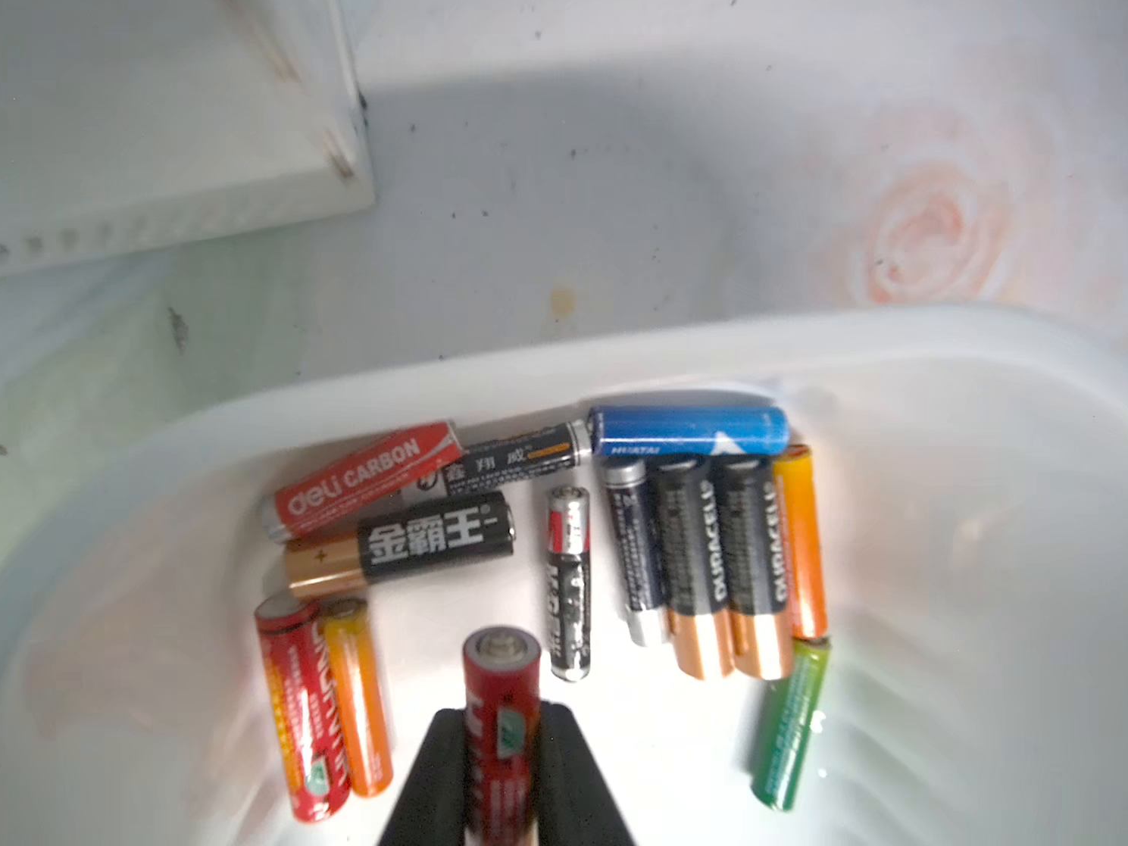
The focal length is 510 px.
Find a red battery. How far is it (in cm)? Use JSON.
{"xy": [504, 651], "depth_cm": 8.1}
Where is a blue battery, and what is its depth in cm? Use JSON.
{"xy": [630, 431], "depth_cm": 11.1}
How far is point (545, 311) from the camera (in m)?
0.112
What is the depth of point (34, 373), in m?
0.108
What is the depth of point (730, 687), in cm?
13.0
